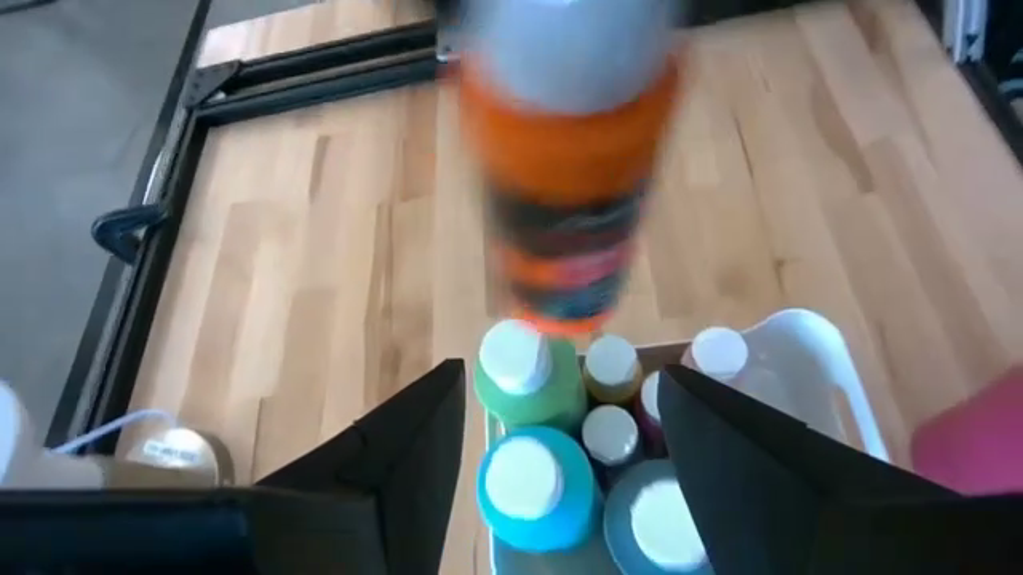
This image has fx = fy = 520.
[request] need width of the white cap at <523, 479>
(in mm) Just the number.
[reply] 28
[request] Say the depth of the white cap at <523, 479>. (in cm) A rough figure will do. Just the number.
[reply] 19
